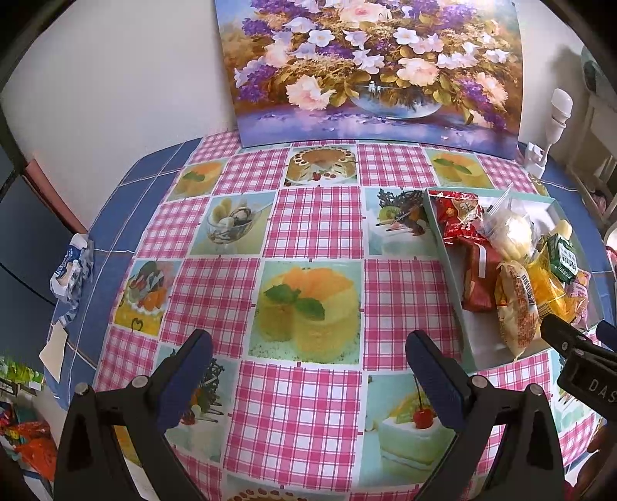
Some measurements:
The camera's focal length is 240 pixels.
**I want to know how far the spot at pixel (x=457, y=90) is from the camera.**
27.3cm, roughly.

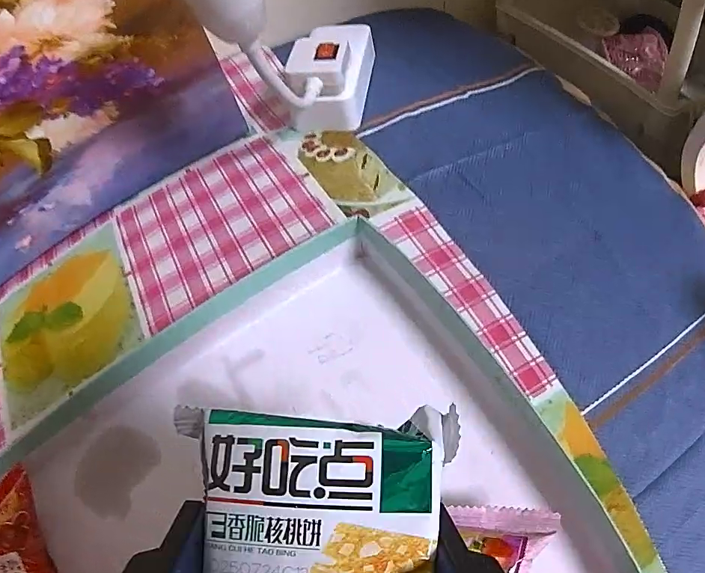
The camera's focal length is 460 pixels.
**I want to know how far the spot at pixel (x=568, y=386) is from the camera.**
19.9cm, roughly.

